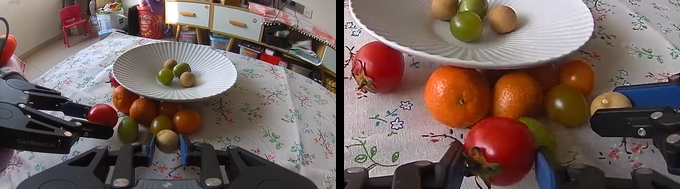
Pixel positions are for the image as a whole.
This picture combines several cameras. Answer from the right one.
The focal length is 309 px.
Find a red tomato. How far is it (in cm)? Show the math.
Location: (499, 149)
Edge pixels: (480, 120), (525, 175)
Apparent size = √((525 - 480)² + (175 - 120)²) = 71 px
Actual size ≈ 3.5 cm
Depth = focal length × actual size / apparent size = 309 × 3.5 / 71 = 15.2 cm
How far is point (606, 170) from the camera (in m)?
0.194
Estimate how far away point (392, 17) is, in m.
0.242
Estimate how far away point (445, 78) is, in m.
0.185
